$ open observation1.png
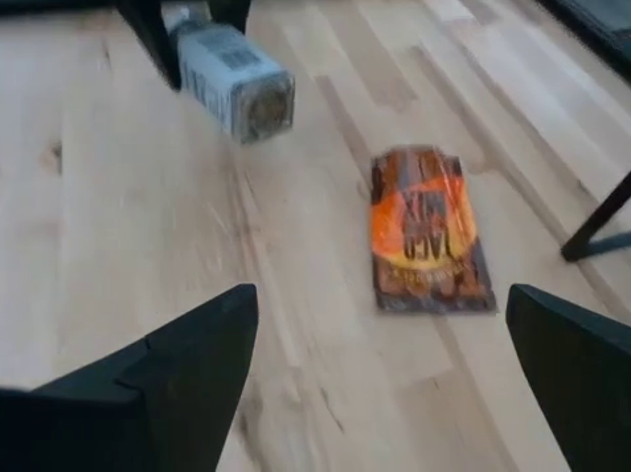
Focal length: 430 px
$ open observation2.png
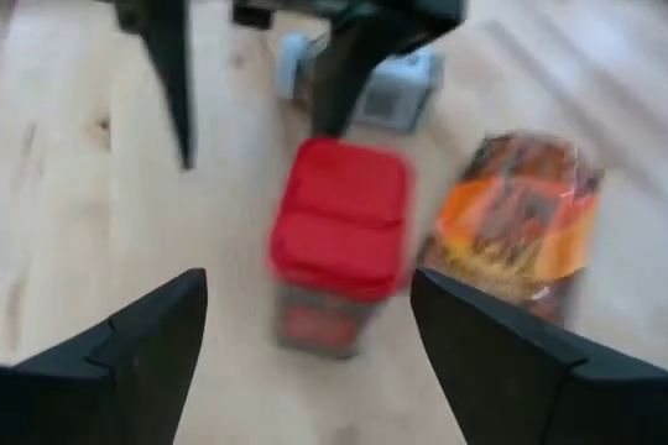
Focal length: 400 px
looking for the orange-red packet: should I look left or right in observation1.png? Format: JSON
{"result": "right"}
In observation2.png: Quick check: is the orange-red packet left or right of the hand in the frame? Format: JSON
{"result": "right"}
